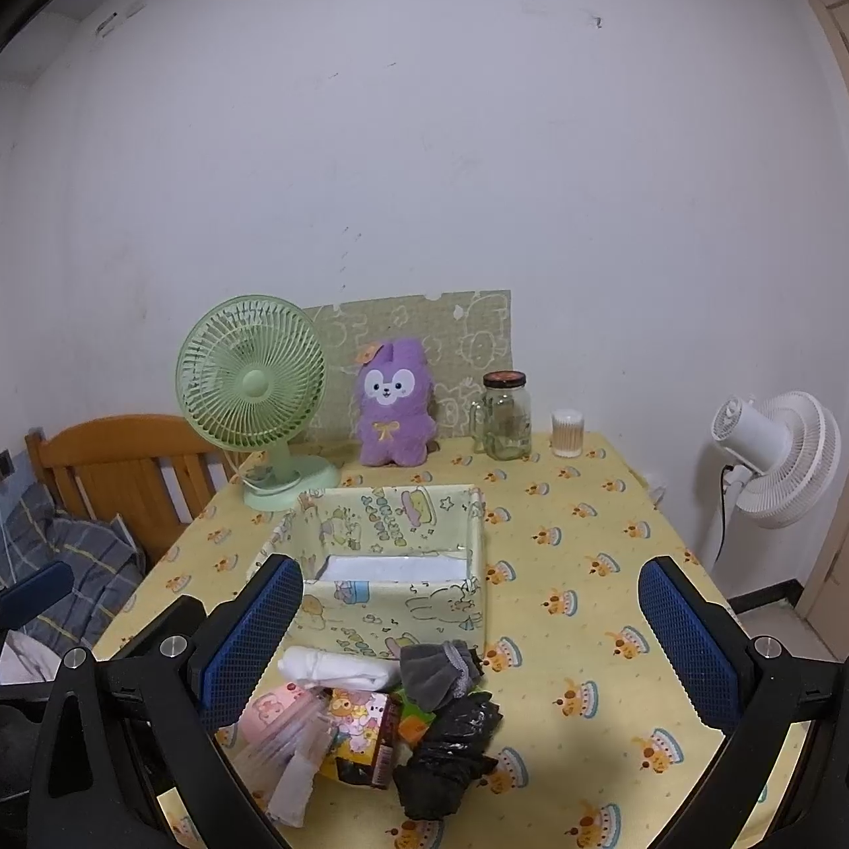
To pick up the purple plush bunny, how wide is it across? No need to be exact. Approx. 130mm
What's the range from the camera to the crumpled black bag? No need to be exact. Approx. 203mm
Taking depth into account, what's the distance between the white floor fan seen at 780,456 and the grey sock seen at 436,671? No need to be exact. Approx. 731mm
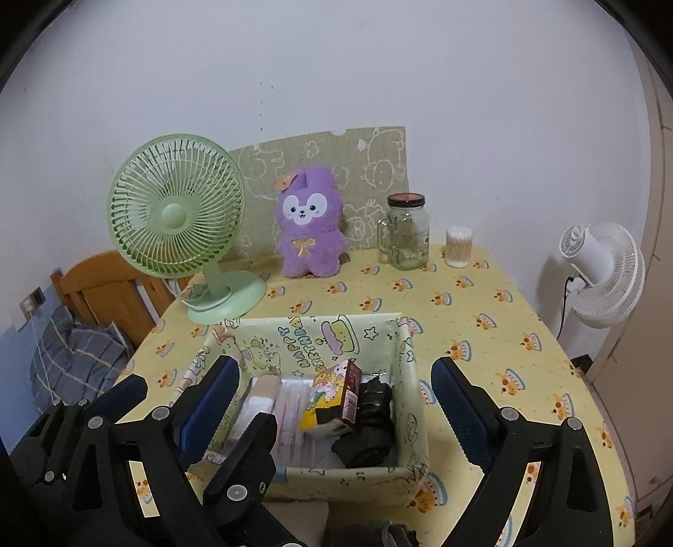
To pick up the purple plush, how wide is it across? No need to be exact. Approx. 128mm
What's the range from the camera to the purple plush? No need to be exact. Approx. 480mm
Taking depth into account, what's the distance between the fabric basket seen at 410,404 and the purple plush seen at 309,227? No need to be exact. Approx. 389mm
